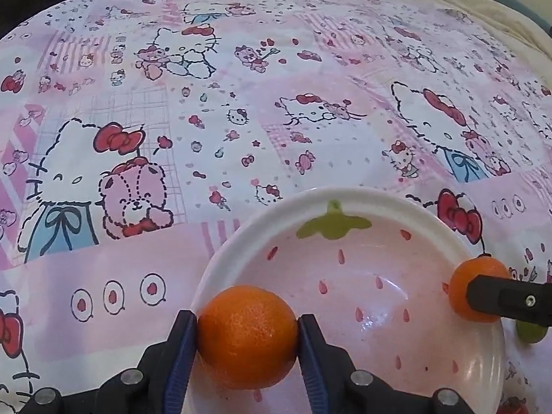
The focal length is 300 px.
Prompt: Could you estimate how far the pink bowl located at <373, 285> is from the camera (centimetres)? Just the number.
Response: 17.8

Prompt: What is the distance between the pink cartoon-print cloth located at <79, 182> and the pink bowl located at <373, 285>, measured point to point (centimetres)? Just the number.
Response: 20.5

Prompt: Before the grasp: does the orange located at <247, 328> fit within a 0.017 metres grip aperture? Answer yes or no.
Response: no

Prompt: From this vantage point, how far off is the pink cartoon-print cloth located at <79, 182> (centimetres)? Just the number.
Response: 17.6

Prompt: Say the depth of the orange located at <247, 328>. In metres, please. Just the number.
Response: 0.101

